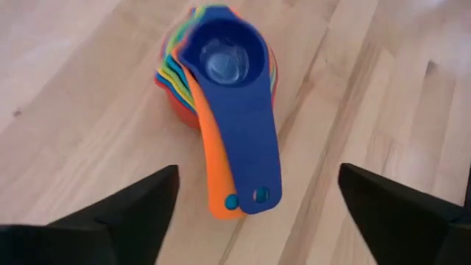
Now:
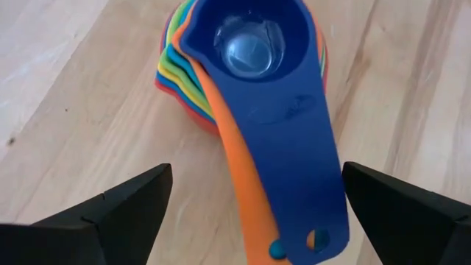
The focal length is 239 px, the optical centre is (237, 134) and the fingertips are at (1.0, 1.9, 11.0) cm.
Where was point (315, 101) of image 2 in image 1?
[265, 104]
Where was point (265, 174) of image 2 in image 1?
[230, 149]
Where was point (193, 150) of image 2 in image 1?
[172, 137]
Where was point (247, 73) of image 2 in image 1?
[222, 81]
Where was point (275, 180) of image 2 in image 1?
[235, 153]
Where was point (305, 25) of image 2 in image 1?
[262, 53]
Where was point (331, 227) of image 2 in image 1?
[270, 188]
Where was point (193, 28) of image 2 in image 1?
[189, 46]
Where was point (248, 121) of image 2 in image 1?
[220, 114]
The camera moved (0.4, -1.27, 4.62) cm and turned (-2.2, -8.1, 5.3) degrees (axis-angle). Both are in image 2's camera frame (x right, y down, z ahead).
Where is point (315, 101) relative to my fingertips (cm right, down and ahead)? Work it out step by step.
In image 1: (265, 104)
Lens distortion: small
With the camera's turn undone = (265, 104) rotated by (2.2, 8.1, -5.3) degrees = (297, 90)
Parallax in x = 297 − 315 = -18 px
Pixels from centre = 297 − 237 = 60 px
Depth = (focal length × move right − pixels from centre × move ahead) ÷ parallax = (239 × 0.4 − 60 × 4.62) ÷ (-18) = (95.6 − 277.2) ÷ (-18) = -181.6 ÷ (-18) = 10.1 cm
Right of the camera = (x − centre x) × depth ÷ focal length = (315 − 237) × 10.1 ÷ 239 = 3.3 cm
Down from the camera = (y − centre y) × depth ÷ focal length = (101 − 134) × 10.1 ÷ 239 = -1.4 cm
Offset = (right, down, depth) − fingertips = (3.3, -1.4, 10.1) − (1.0, 1.9, 11.0) = (2.3, -3.3, -0.9) cm
Would closing now pinch that exact spot? no
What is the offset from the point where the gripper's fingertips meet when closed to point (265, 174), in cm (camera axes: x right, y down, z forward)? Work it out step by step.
In image 1: (230, 149)
Lens distortion: small
With the camera's turn undone = (230, 149) rotated by (2.2, 8.1, -5.3) degrees = (265, 139)
Parallax in y = 139 − 174 = -35 px
Pixels from centre = 139 − 134 = 5 px
Depth = (focal length × move down − pixels from centre × move ahead) ÷ parallax = (239 × (-1.27) − 5 × 4.62) ÷ (-35) = (-303.53 − 23.1) ÷ (-35) = -326.63 ÷ (-35) = 9.3 cm
Right of the camera = (x − centre x) × depth ÷ focal length = (265 − 237) × 9.3 ÷ 239 = 1.1 cm
Down from the camera = (y − centre y) × depth ÷ focal length = (174 − 134) × 9.3 ÷ 239 = 1.6 cm
Offset = (right, down, depth) − fingertips = (1.1, 1.6, 9.3) − (1.0, 1.9, 11.0) = (0.1, -0.3, -1.7) cm
Would closing now pinch that exact spot? yes
